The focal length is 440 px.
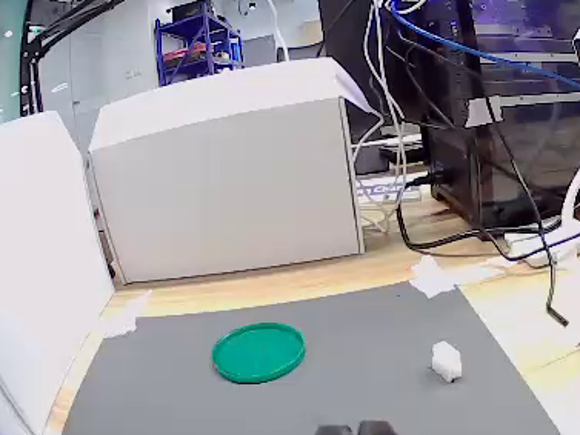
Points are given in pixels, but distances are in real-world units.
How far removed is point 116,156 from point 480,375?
0.469 metres

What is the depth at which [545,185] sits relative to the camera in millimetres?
476

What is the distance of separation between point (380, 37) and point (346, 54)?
61 millimetres

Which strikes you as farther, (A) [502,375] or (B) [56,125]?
(B) [56,125]

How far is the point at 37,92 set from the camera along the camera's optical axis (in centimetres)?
48.4

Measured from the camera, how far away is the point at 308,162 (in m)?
0.498

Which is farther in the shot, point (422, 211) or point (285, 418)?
point (422, 211)

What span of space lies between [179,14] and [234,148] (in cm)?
438.6

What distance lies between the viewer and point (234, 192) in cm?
51.4

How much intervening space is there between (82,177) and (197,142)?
177mm

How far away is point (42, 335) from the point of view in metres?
0.326

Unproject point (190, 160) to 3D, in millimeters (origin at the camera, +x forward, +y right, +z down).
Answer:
(501, -120, -66)

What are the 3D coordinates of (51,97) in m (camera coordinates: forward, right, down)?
(3.167, -2.366, -1.069)

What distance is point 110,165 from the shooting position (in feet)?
1.653

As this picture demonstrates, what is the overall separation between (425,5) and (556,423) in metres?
0.495

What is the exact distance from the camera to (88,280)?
473 millimetres

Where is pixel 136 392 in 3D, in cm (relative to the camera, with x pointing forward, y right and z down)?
(32.5, -14.7, 16.0)

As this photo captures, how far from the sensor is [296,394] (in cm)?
30.8

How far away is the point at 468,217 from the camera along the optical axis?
0.540m

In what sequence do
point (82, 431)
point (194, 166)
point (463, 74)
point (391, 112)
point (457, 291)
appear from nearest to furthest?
point (82, 431), point (457, 291), point (463, 74), point (194, 166), point (391, 112)

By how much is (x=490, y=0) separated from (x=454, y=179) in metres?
0.257

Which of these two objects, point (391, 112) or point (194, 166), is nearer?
point (194, 166)

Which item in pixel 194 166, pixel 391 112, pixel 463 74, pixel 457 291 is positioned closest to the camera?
pixel 457 291
